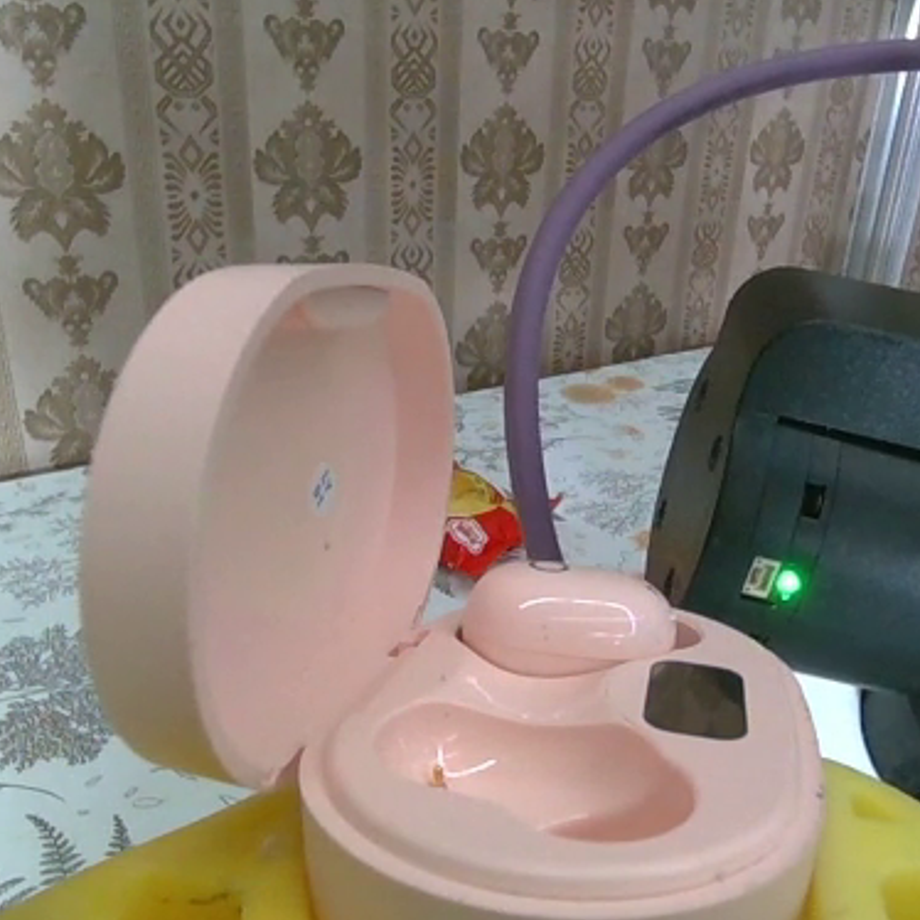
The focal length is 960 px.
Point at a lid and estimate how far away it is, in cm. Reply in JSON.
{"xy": [269, 473], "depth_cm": 7.7}
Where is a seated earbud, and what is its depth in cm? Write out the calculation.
Location: (537, 618)
Opposite edges: (463, 618), (675, 618)
Apparent size = 675 - 463 = 212 px
Actual size ≈ 2.1 cm
Depth = focal length * actual size / apparent size = 960 * 2.1 / 212 = 9.5 cm
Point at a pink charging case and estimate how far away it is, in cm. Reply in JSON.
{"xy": [559, 867], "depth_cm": 5.6}
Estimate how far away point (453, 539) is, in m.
0.465
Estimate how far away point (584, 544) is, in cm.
51.1
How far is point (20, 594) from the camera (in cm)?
43.2
